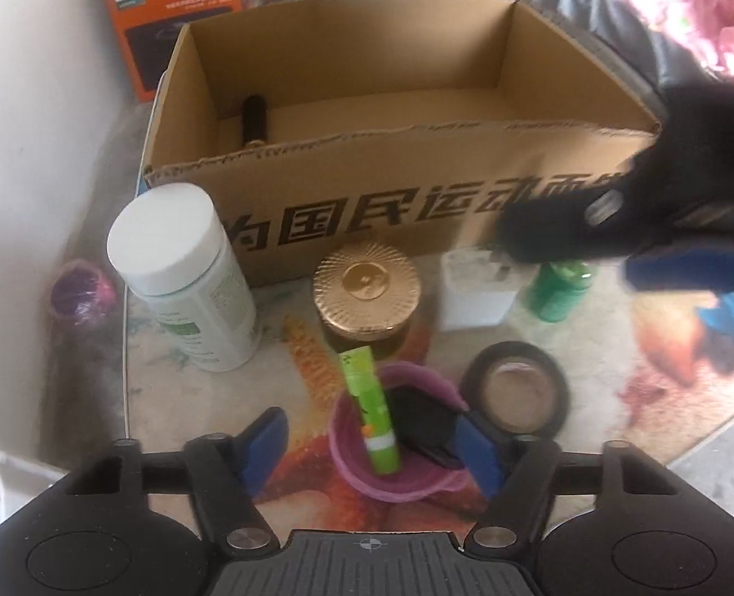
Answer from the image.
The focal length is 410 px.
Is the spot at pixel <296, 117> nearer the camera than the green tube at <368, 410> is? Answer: No.
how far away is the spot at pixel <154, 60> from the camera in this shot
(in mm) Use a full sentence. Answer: The spot at pixel <154, 60> appears at a camera distance of 1016 mm.
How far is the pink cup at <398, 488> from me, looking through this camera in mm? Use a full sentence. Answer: The camera is separated from the pink cup at <398, 488> by 179 mm.
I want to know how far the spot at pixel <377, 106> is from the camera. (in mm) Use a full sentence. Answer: Relative to the camera, the spot at pixel <377, 106> sits at a depth of 352 mm.
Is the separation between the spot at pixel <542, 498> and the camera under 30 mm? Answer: No.
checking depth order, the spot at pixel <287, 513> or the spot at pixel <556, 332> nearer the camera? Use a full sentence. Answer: Of the spot at pixel <556, 332> and the spot at pixel <287, 513>, the one nearer the lens is the spot at pixel <287, 513>.
